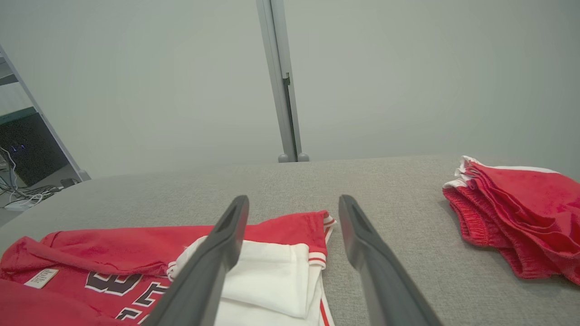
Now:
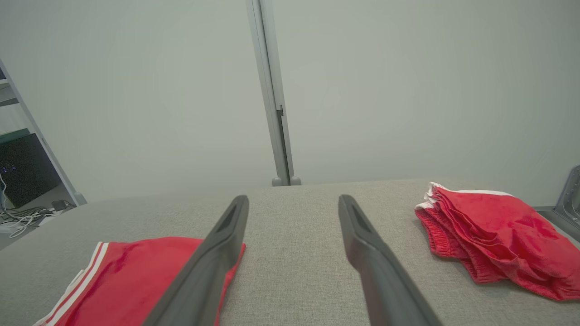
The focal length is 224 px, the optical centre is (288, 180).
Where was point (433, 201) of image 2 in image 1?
[467, 178]
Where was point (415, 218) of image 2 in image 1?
[442, 199]
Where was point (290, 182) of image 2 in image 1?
[297, 158]
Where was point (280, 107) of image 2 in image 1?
[286, 76]
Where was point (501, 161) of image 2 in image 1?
[532, 138]
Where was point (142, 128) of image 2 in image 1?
[140, 102]
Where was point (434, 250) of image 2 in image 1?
[467, 237]
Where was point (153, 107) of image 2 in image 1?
[150, 78]
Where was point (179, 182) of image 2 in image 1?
[182, 160]
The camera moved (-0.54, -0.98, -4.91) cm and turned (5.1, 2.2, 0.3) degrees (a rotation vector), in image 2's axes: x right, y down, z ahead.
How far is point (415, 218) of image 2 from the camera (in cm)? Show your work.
In image 1: (442, 199)
Lens distortion: small
With the camera's turn undone = (442, 199) rotated by (-5.1, -2.2, -0.3) degrees = (431, 218)
Disparity in x = 431 − 415 = 16 px
Pixels from centre = 431 − 288 = 143 px
Depth = (focal length × move right − pixels from centre × move ahead) ÷ disparity = (224 × (-0.54) − 143 × (-4.91)) ÷ 16 = (-120.96 − (-702.13)) ÷ 16 = 581.17 ÷ 16 = 36.3 cm
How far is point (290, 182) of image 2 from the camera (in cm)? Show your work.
In image 1: (297, 158)
Lens distortion: small
With the camera's turn undone = (297, 158) rotated by (-5.1, -2.2, -0.3) degrees = (288, 178)
Disparity in y = 178 − 182 = -4 px, too small to triangulate
Depth ≈ 89.6 cm
